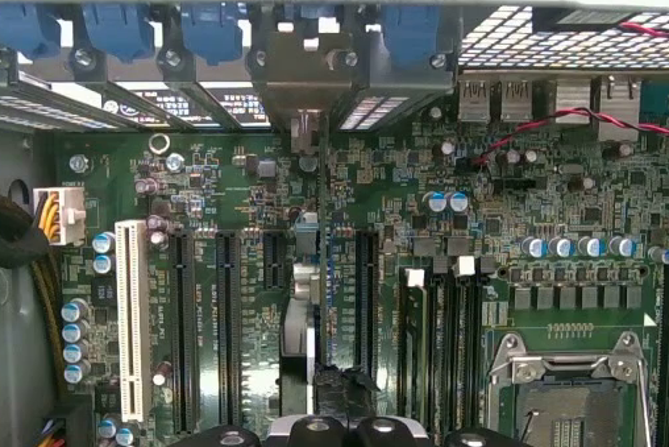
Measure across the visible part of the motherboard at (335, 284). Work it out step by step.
Physical size ≈ 27.6 cm
Endpoints: (63, 275), (665, 296)
Size in pixels = √((665 - 63)² + (296 - 275)²) = 602 px
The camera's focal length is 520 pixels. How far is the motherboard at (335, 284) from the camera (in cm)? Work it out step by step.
Distance from the camera = focal length · physical size / size in pixels = 520 · 27.6 / 602 = 23.8 cm
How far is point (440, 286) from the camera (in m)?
0.232
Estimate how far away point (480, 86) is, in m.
0.212
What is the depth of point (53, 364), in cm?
23.1
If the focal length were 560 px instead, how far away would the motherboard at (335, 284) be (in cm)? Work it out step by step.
Distance from the camera = focal length · physical size / size in pixels = 560 · 27.6 / 602 = 25.7 cm
